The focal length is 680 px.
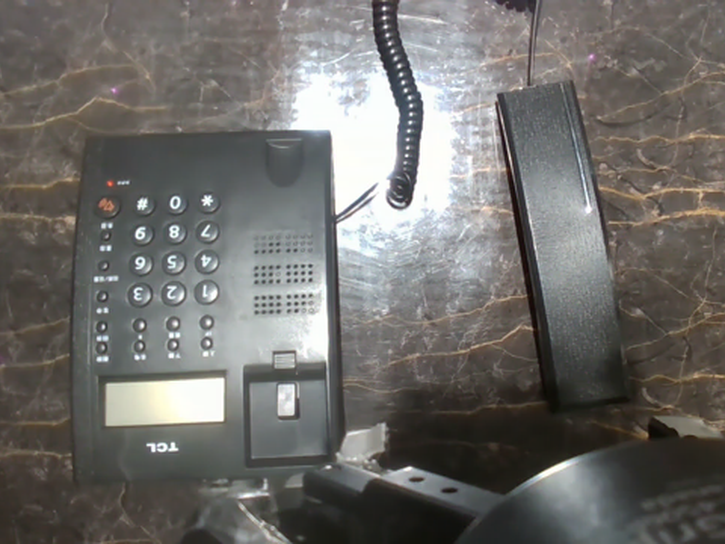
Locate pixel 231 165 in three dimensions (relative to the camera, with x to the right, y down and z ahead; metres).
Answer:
(-0.076, -0.062, 0.406)

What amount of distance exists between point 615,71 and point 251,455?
1.026ft

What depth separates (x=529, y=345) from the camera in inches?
16.47

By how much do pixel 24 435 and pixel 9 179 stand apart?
160mm

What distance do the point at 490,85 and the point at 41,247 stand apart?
0.295 metres

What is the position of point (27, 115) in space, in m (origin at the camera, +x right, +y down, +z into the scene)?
(-0.206, -0.096, 0.435)

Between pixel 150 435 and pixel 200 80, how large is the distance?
213 millimetres

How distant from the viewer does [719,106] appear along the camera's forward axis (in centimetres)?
41.1

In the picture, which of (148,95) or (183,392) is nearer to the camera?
(183,392)

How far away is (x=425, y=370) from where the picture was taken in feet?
1.384

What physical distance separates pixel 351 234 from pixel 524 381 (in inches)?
5.54

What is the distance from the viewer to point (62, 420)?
436 millimetres

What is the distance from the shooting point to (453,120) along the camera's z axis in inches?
16.54

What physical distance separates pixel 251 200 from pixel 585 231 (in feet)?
0.631

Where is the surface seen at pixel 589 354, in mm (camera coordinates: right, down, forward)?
(129, 47, 384)

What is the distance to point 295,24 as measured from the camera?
0.424 meters

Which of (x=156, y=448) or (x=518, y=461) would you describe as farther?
(x=518, y=461)

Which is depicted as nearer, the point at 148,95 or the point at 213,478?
the point at 213,478

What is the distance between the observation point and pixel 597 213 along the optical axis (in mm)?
384

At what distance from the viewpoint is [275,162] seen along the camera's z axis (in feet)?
1.330

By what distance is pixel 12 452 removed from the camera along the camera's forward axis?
438mm
